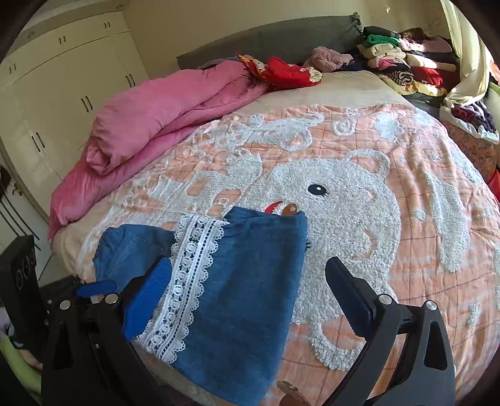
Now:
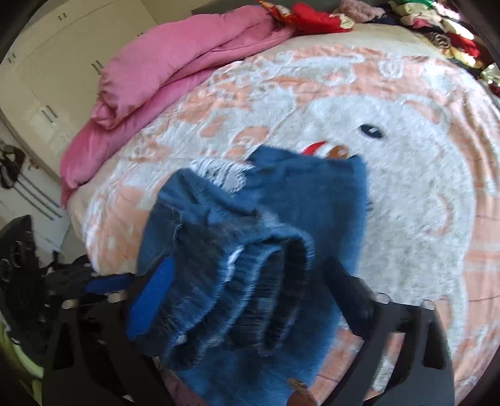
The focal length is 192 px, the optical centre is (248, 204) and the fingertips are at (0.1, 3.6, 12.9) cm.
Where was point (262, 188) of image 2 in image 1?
[236, 237]
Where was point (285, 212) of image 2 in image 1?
[250, 253]
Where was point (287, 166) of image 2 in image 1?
[252, 222]
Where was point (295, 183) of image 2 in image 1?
[257, 233]
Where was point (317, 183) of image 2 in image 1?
[271, 232]
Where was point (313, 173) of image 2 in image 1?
[269, 226]
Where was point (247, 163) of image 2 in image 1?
[226, 219]
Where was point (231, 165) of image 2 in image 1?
[214, 220]
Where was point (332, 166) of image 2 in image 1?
[281, 221]
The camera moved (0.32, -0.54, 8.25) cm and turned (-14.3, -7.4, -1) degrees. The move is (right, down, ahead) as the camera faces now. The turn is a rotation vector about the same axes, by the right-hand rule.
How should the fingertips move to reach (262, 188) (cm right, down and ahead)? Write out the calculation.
Match in image 1: (236, 237)
Lens distortion: small
Corrected for the turn = (236, 237) rotated by (14.3, 7.4, 1) degrees = (261, 189)
Parallax in x = 261 − 262 = -1 px, too small to triangulate
Depth ≈ 16.4 cm
Right of the camera = (x − centre x) × depth ÷ focal length = (262 − 248) × 16.4 ÷ 192 = 1.2 cm
Down from the camera = (y − centre y) × depth ÷ focal length = (188 − 204) × 16.4 ÷ 192 = -1.4 cm
From the fingertips = (right, down, depth) − fingertips = (1.2, -1.4, 16.4) − (0.1, 3.6, 12.9) = (1.1, -5.0, 3.5) cm
Is that point where the fingertips would close? no
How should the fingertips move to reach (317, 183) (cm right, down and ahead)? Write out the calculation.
Match in image 1: (271, 232)
Lens distortion: too large to triangulate
Depth ≈ 14.9 cm
Right of the camera ≈ 5.6 cm
Down from the camera ≈ -1.8 cm
From the fingertips = (right, down, depth) − fingertips = (5.6, -1.8, 14.9) − (0.1, 3.6, 12.9) = (5.5, -5.4, 2.0) cm
Is that point where the fingertips would close? no
